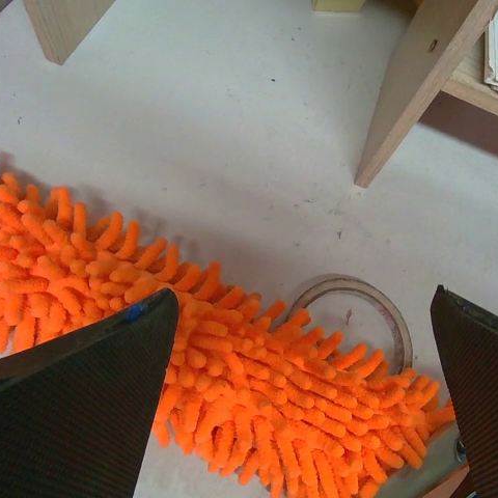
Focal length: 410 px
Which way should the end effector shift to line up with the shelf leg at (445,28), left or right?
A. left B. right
B
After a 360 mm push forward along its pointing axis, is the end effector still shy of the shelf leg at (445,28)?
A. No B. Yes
A
